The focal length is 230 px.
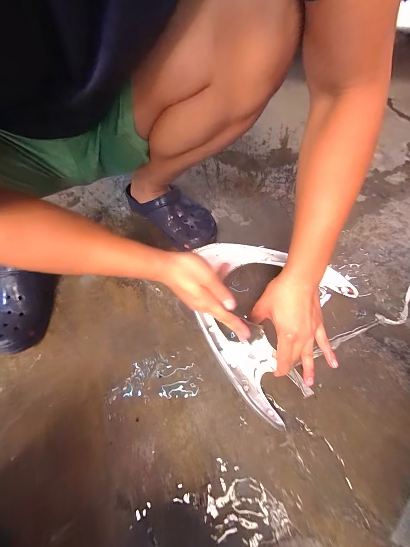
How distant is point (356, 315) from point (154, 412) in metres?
0.423

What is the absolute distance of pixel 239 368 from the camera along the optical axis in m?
0.396

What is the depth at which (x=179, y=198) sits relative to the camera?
54.1 cm

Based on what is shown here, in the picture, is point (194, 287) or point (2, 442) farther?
point (2, 442)

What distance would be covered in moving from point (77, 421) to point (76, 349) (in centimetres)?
12.2

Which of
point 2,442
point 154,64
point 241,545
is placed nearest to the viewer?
point 154,64

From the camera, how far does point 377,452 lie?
1.137ft

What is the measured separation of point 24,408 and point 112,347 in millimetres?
171

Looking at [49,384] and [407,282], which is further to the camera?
[407,282]

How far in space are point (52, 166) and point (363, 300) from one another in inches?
24.96

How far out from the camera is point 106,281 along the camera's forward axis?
0.511 meters

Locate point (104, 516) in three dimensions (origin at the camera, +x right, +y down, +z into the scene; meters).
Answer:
(-0.144, 0.347, 0.324)

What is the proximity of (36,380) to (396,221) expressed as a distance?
35.01 inches

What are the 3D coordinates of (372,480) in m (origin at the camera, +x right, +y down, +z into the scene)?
(0.247, 0.304, 0.333)

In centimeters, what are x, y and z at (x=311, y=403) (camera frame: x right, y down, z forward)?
(17.8, 21.8, 38.1)

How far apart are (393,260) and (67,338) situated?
28.67 inches

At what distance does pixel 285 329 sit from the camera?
33.2cm

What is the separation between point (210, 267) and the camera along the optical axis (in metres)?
0.339

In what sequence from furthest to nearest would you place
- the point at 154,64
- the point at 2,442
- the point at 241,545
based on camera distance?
the point at 2,442 → the point at 241,545 → the point at 154,64

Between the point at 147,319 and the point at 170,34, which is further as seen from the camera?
the point at 147,319

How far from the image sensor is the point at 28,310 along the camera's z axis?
43.9cm

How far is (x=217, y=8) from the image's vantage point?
0.200 metres

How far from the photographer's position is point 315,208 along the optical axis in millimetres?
293
